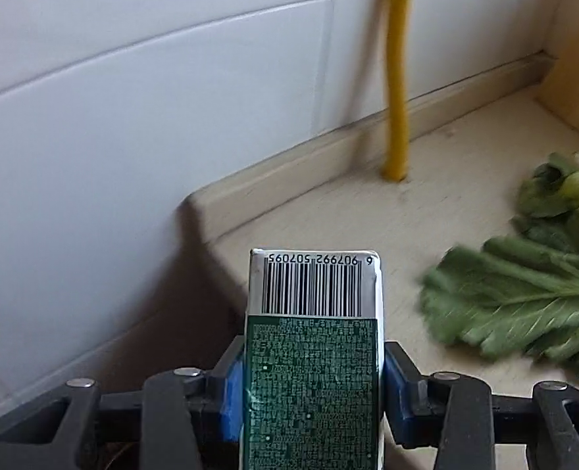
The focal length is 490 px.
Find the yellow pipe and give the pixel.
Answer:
(397,43)

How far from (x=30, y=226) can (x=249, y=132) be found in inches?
6.62

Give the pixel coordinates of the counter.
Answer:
(326, 202)

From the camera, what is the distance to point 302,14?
31.7cm

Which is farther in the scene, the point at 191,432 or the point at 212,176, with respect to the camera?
the point at 212,176

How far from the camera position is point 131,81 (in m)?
0.27

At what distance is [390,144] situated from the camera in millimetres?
422

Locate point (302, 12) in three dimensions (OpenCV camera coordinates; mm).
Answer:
(8, -152, 316)

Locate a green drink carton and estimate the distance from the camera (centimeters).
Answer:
(312, 373), 13.1 centimeters

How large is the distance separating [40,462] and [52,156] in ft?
0.76

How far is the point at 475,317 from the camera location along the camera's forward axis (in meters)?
0.33

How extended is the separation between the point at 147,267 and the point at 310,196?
0.484 ft

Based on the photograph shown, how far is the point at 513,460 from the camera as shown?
262mm

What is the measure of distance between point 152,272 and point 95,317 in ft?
0.19

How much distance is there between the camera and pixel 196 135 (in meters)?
0.33

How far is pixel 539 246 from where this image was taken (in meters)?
0.36

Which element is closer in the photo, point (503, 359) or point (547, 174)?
point (503, 359)

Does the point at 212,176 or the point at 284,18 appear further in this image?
the point at 212,176

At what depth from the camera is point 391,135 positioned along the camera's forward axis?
0.42 meters

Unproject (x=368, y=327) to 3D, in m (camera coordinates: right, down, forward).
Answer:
(0.022, 0.025, 0.133)

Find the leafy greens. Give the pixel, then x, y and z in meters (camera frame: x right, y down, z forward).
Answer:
(543, 300), at (0.188, 0.049, 0.333)
